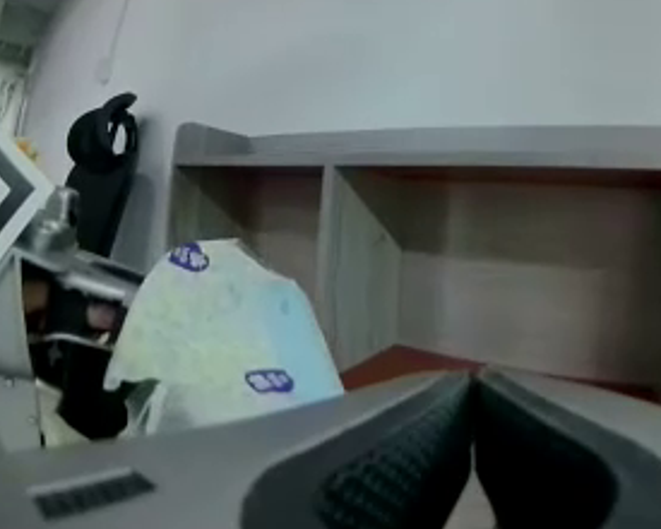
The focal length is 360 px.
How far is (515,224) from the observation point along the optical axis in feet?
1.121

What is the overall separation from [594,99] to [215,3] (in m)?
0.819

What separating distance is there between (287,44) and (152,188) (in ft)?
1.614

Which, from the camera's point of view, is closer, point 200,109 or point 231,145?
point 231,145

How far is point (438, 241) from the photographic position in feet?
1.325

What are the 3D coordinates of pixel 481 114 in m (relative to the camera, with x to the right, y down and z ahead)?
(0.160, -0.165, 0.350)

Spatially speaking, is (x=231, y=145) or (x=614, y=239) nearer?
(x=614, y=239)

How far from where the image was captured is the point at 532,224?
0.330 m

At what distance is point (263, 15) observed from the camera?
0.602 meters

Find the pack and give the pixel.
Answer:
[222,333]

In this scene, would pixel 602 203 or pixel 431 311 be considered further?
pixel 431 311

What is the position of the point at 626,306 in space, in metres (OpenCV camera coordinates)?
(0.274, 0.054, 0.274)

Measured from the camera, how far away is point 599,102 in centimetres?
26.4

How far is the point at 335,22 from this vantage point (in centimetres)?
48.6

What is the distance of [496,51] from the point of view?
0.331m

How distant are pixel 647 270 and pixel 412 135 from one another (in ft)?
0.983

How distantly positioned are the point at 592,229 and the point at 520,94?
16.6cm

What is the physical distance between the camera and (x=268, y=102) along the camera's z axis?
584mm
